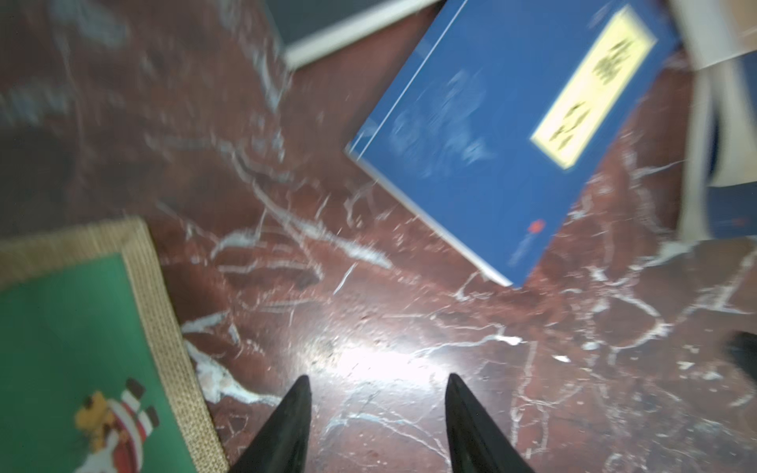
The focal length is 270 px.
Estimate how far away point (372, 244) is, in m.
0.165
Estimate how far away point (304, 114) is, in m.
0.146
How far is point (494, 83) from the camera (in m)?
0.157
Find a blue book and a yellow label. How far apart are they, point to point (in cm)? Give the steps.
Blue book: at (487, 133), depth ≈ 15.9 cm
Yellow label: at (621, 48), depth ≈ 16.8 cm
Gap across the image ≈ 10.5 cm
Depth gap = 16.8 − 15.9 = 0.9 cm
Distance = √(gap across the image² + depth gap²) = √(10.5² + 0.9²) = 10.5 cm
